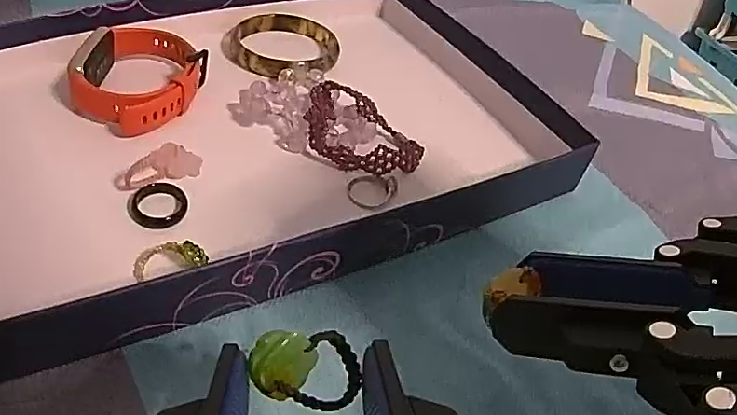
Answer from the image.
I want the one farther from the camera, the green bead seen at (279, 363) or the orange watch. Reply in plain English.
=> The orange watch sits farther back.
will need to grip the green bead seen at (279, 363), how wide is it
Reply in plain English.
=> It measures about 1.4 centimetres.
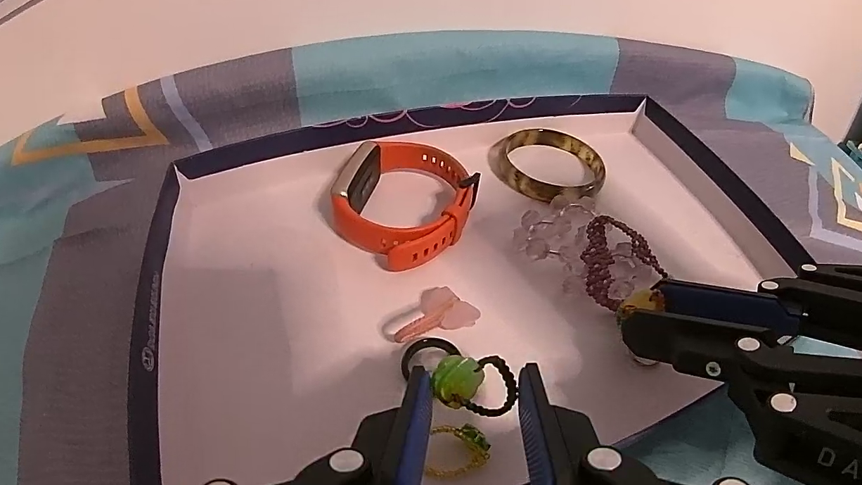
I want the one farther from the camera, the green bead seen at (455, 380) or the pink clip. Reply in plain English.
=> The pink clip sits farther back.
